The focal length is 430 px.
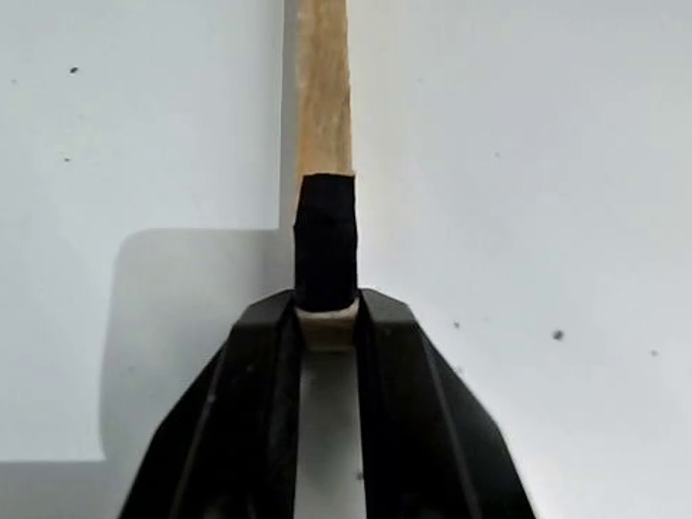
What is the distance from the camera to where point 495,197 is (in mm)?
125

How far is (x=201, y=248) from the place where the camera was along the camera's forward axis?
0.113m

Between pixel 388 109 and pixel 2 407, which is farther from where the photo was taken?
pixel 388 109

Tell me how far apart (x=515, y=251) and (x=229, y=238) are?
0.250ft

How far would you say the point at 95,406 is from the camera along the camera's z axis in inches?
3.72

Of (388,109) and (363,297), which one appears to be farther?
(388,109)

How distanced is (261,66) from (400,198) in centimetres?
6.2

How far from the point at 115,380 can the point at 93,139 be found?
0.070 metres

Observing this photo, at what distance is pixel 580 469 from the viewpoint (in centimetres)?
9.6

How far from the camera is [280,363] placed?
0.073m

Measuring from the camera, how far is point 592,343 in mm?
108

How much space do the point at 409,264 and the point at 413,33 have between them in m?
0.086

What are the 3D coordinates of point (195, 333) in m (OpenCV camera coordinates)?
(-0.036, 0.018, 0.103)

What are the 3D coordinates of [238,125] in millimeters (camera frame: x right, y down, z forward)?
(-32, -39, 130)

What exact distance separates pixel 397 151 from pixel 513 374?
7.0 centimetres

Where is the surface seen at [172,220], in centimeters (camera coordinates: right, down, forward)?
(-4.6, -1.0, 11.6)

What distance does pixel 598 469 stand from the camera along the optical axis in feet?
0.314

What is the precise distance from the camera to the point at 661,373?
10.6cm

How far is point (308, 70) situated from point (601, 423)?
11.2 cm

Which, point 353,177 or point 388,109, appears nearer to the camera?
point 353,177

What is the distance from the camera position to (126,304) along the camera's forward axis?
10.5 cm
